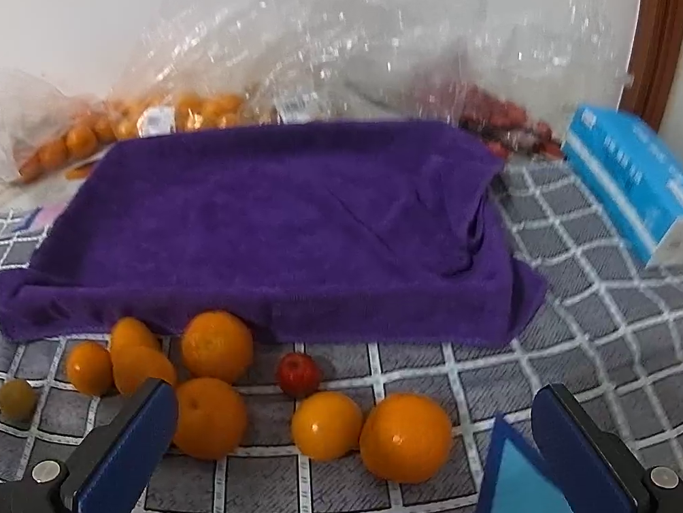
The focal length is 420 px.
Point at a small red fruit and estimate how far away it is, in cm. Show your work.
Position in the image: (297, 373)
Edge pixels: (282, 391), (314, 359)
Span in the image = √((314 − 282)² + (391 − 359)²) = 45 px
Physical span ≈ 2.4 cm
Depth = focal length × physical span / span in the image = 420 × 2.4 / 45 = 22.4 cm
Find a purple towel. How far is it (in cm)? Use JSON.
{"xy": [279, 223], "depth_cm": 31.5}
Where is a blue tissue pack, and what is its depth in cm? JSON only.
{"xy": [646, 189], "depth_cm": 26.0}
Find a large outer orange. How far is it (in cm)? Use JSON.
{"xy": [406, 438], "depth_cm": 16.6}
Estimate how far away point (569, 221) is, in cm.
30.7
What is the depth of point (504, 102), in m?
0.418
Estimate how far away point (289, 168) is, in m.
0.367
